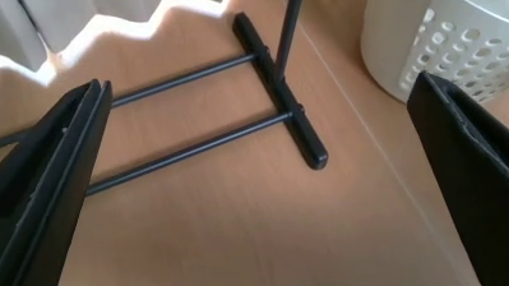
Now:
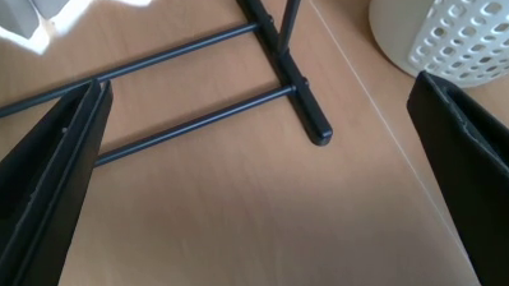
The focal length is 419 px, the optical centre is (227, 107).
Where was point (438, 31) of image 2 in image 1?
[424, 58]
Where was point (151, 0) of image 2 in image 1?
[153, 34]
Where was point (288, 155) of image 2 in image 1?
[286, 178]
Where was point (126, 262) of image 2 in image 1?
[128, 285]
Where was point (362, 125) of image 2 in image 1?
[357, 149]
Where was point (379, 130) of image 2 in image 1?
[373, 154]
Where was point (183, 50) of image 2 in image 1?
[183, 79]
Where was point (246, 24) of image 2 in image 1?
[244, 55]
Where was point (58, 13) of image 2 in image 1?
[65, 47]
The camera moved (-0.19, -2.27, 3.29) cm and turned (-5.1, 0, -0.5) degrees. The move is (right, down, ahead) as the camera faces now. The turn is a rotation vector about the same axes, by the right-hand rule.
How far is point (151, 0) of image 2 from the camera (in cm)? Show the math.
Same point in image 1: (153, 34)
Lens distortion: small
Without the rotation = (153, 34) rotated by (5.1, 0, 0.5) degrees = (152, -6)
Parallax in y = -6 - 0 = -6 px, too small to triangulate
Depth by eye ≈ 93.6 cm
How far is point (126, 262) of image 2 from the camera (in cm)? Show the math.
Same point in image 1: (128, 285)
Lens distortion: small
Without the rotation = (128, 285) rotated by (5.1, 0, 0.5) degrees = (130, 242)
Parallax in y = 242 - 262 = -20 px
Pixels from centre = 242 - 107 = 135 px
Depth = (focal length · move down - pixels from centre · move ahead) / parallax = (419 · (-2.27) - 135 · 3.29) / (-20) = (-951.13 - 444.15) / (-20) = -1395.28 / (-20) = 69.8 cm
